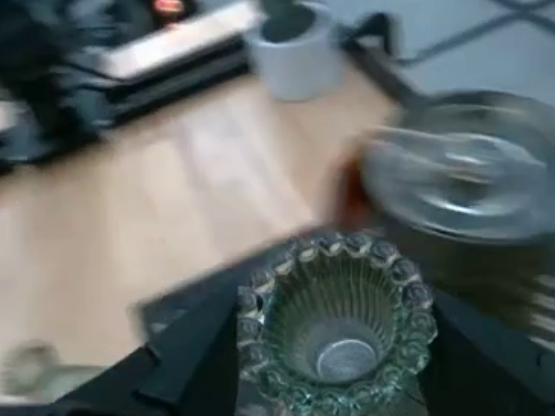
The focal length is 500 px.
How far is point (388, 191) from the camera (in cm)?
17.7
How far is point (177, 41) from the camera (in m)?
0.72
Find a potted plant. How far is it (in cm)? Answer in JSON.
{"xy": [291, 40], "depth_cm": 54.7}
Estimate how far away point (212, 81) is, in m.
0.63
